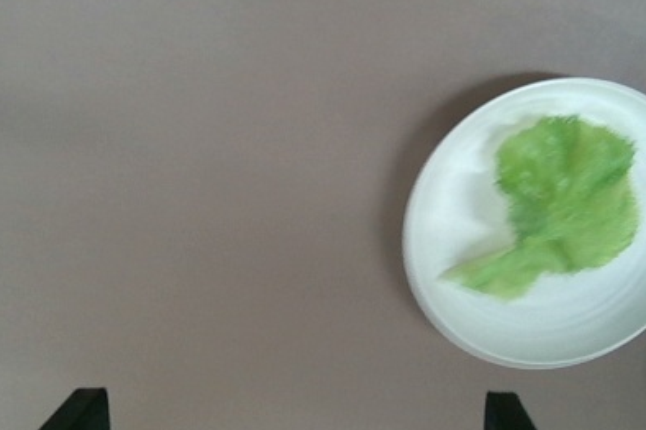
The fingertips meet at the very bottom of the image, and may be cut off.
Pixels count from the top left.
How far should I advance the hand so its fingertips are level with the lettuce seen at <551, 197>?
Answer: 0.312 meters forward.
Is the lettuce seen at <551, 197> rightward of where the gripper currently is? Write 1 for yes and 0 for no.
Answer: 1
